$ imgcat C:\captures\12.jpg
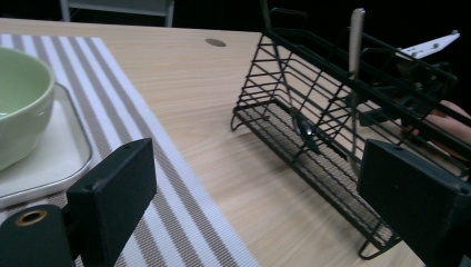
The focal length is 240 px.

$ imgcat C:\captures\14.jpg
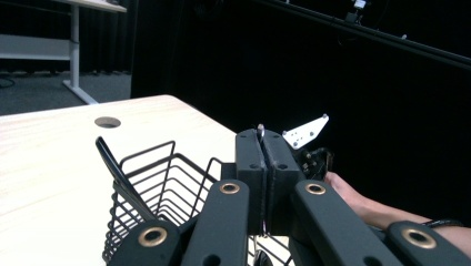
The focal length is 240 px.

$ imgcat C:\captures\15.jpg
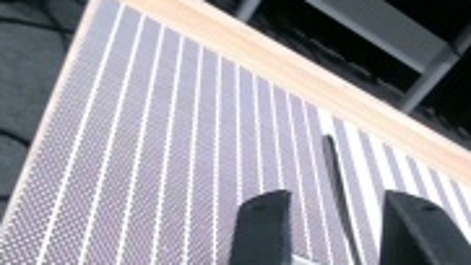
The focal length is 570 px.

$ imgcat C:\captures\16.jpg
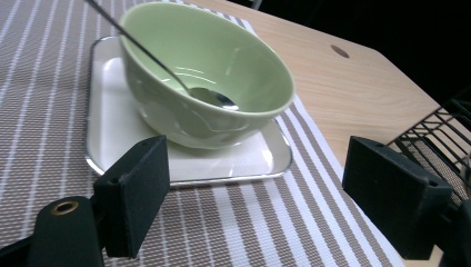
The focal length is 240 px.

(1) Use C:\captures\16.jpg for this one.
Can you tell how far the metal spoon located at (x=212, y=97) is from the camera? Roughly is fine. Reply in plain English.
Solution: Depth: 180 millimeters.
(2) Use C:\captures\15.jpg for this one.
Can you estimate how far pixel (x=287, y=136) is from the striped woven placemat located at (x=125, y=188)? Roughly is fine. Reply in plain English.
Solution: Somewhere around 129 millimeters.
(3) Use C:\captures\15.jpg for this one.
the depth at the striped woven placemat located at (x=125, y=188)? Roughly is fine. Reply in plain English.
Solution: Depth: 235 millimeters.
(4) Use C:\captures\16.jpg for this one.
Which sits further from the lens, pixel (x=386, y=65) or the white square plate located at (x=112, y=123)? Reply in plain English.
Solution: Pixel (x=386, y=65) is the farther one.
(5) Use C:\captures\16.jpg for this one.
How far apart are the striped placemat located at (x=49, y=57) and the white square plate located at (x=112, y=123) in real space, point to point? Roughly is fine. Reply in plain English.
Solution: Straight line: 85 millimeters.
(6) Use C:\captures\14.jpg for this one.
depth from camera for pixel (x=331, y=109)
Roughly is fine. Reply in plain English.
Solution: Roughly 1263 millimeters.
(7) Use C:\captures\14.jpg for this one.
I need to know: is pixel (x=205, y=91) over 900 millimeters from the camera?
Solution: yes
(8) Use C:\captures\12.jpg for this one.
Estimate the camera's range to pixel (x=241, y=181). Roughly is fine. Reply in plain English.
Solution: It's 249 millimeters away.
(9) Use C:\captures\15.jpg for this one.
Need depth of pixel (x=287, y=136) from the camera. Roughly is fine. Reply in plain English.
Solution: Maybe 337 millimeters.
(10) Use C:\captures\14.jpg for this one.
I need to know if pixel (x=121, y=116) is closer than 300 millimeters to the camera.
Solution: no
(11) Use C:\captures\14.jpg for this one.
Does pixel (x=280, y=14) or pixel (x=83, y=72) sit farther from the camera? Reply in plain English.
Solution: That's pixel (x=83, y=72).
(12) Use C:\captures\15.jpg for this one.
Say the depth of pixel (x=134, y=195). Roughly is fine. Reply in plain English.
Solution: About 234 millimeters from the camera.
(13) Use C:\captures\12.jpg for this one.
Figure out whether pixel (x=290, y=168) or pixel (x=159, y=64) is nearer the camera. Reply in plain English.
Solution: Pixel (x=290, y=168) is closest.
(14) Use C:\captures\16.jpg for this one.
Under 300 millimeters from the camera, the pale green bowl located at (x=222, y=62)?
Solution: yes
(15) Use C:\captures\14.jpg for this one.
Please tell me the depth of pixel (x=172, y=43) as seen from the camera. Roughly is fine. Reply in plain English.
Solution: About 1623 millimeters from the camera.
